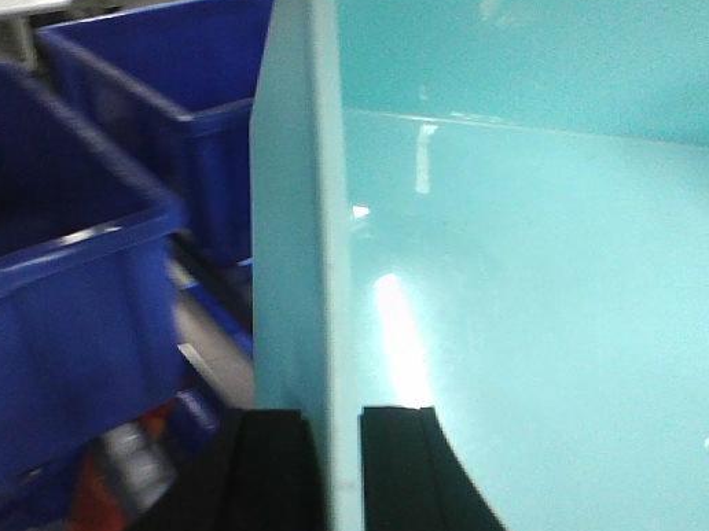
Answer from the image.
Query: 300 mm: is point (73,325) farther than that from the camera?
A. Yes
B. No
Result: A.
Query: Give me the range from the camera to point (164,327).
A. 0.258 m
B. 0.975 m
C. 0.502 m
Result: C.
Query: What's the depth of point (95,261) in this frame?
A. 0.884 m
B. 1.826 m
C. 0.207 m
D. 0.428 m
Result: D.
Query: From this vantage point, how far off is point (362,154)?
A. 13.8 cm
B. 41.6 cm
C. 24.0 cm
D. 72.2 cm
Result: C.
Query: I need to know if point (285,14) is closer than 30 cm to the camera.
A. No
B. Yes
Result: B.
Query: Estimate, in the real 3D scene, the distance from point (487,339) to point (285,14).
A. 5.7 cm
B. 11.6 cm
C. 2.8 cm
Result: B.
